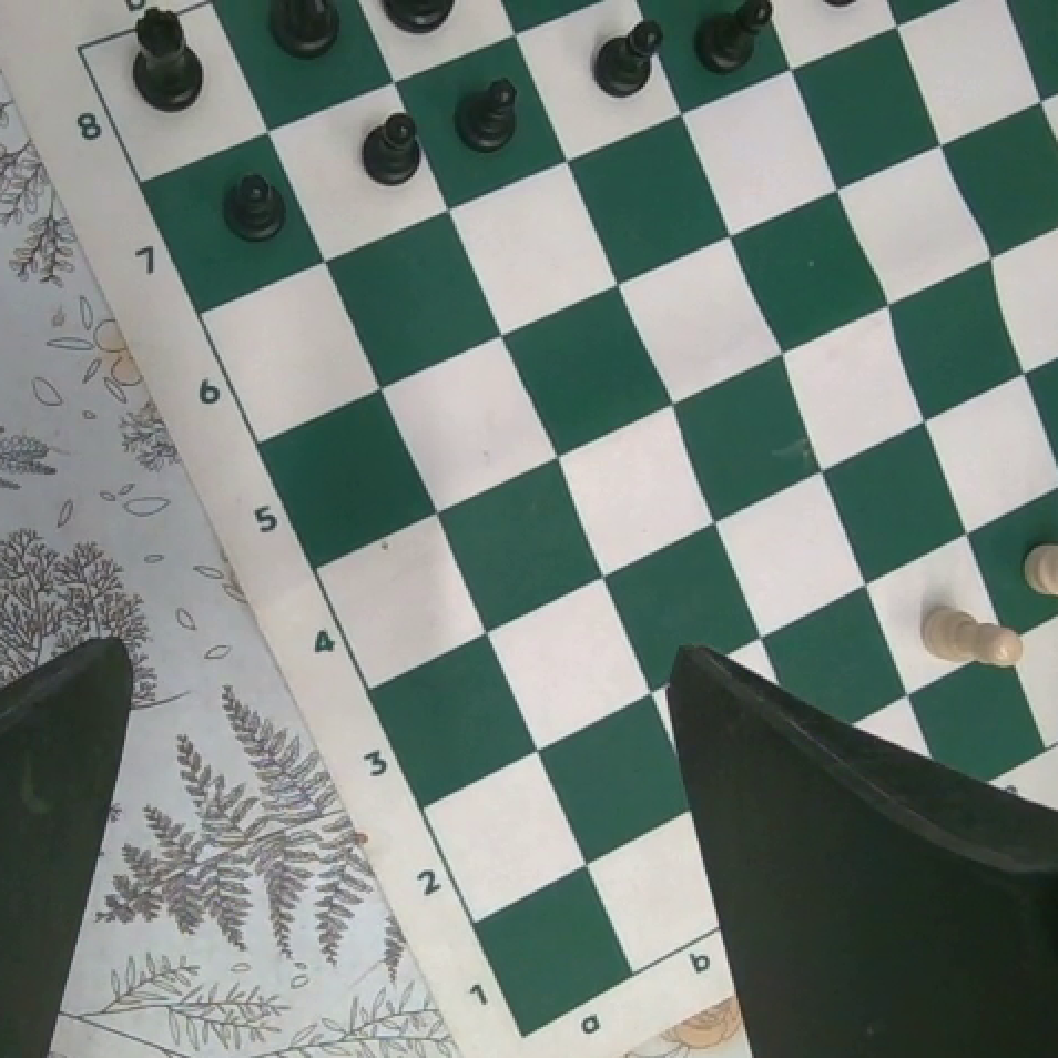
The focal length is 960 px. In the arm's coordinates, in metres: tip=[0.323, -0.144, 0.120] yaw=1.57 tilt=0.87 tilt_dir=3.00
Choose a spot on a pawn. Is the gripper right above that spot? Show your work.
Pawn: at (963, 642)
Going straight down, the gripper lands at: (339, 606)
Offset right in the picture ≈ 0.179 m
Offset up in the picture ≈ -0.011 m
Picture right, in the arm's axes = (cos(yaw), sin(yaw)) = (cos(1.57), sin(1.57)) = (0.001, 1.000)
Picture up, in the arm's axes = (-sin(yaw), cos(yaw)) = (-1.000, 0.001)
Move = offset right · picture right + offset up · picture up = 0.179 · (0.001, 1.000) + (-0.011) · (-1.000, 0.001) = (0.011, 0.179) m
New position = tip + move = (0.323, -0.144) + (0.011, 0.179) = (0.334, 0.035) m
Distance to move = √(0.011² + 0.179²) = 0.179 m
Lined up (within 0.02 m)? 0.179 ≥ 0.02, so no
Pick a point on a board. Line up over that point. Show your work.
Board: at (690, 378)
Going straight down, the gripper lands at: (339, 606)
Offset right in the picture ≈ 0.101 m
Offset up in the picture ≈ 0.065 m
Picture right, in the arm's axes = (cos(yaw), sin(yaw)) = (cos(1.57), sin(1.57)) = (0.001, 1.000)
Picture up, in the arm's axes = (-sin(yaw), cos(yaw)) = (-1.000, 0.001)
Move = offset right · picture right + offset up · picture up = 0.101 · (0.001, 1.000) + 0.065 · (-1.000, 0.001) = (-0.065, 0.101) m
New position = tip + move = (0.323, -0.144) + (-0.065, 0.101) = (0.258, -0.043) m
Distance to move = √((-0.065)² + 0.101²) = 0.120 m
Lined up to begin with (within 0.02 m)? 0.120 ≥ 0.02, so no
